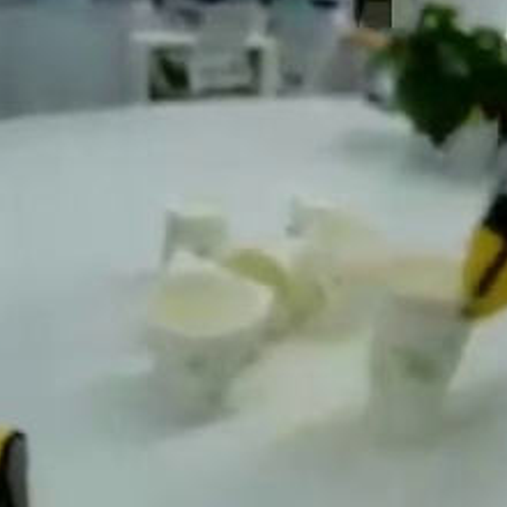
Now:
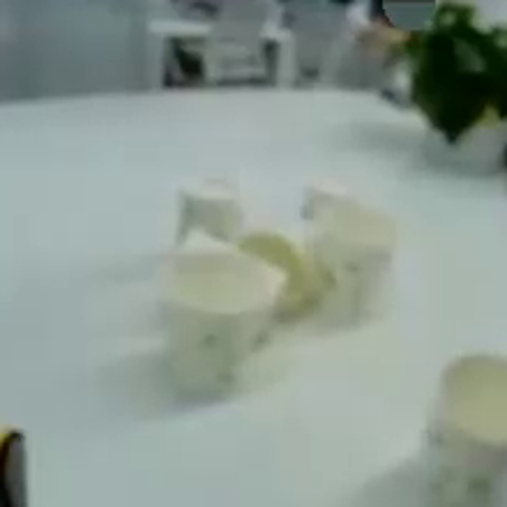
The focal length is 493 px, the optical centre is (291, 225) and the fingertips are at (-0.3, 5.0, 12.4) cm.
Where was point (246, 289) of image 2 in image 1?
[232, 309]
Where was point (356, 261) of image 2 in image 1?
[344, 274]
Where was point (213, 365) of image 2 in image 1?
[200, 388]
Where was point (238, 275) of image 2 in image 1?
[224, 295]
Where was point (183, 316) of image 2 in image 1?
[169, 340]
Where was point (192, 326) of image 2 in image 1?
[178, 350]
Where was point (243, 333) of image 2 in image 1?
[231, 353]
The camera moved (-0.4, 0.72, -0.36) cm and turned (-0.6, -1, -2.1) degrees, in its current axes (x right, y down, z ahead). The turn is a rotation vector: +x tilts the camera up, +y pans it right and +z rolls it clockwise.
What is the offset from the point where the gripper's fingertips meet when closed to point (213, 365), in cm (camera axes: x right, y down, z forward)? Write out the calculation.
Match in image 1: (200, 388)
Lens distortion: too large to triangulate
Depth ≈ 30.5 cm
Right of the camera ≈ -5.0 cm
Down from the camera ≈ 9.0 cm
From the fingertips = (right, down, depth) - fingertips = (-5.0, 9.0, 30.5) - (-0.3, 5.0, 12.4) = (-4.7, 4.0, 18.1) cm
Between the fingers? no
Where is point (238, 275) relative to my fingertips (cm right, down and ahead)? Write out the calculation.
Match in image 1: (224, 295)
Lens distortion: small
With the camera's turn undone = (224, 295) rotated by (0.6, 1, 2.1) degrees = (230, 287)
Parallax in y = 287 - 275 = 12 px
Pixels from centre = 287 - 225 = 62 px
Depth = (focal length · move down - pixels from centre · move ahead) / parallax = (493 · 0.72 - 62 · (-0.36)) / 12 = (354.96 - (-22.32)) / 12 = 377.28 / 12 = 31.4 cm
Right of the camera = (x - centre x) · depth / focal length = (238 - 291) · 31.4 / 493 = -3.4 cm
Down from the camera = (y - centre y) · depth / focal length = (275 - 225) · 31.4 / 493 = 3.2 cm
From the fingertips = (right, down, depth) - fingertips = (-3.4, 3.2, 31.4) - (-0.3, 5.0, 12.4) = (-3.1, -1.8, 19.0) cm
Between the fingers? no
